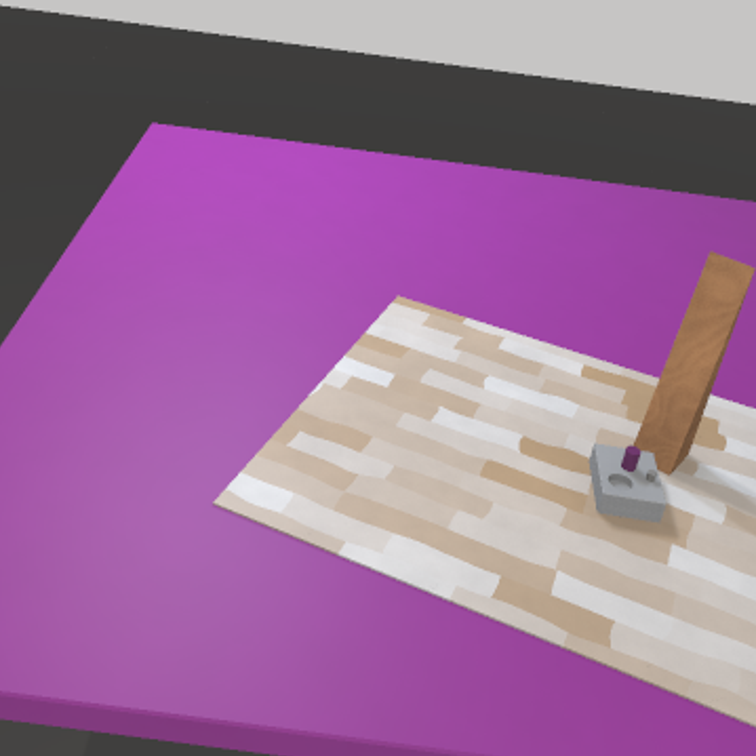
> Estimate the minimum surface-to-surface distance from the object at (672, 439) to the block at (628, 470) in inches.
0.4
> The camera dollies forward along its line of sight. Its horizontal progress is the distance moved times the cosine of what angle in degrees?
33
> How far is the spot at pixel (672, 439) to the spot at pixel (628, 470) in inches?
2.6
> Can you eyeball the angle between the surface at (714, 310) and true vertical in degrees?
13
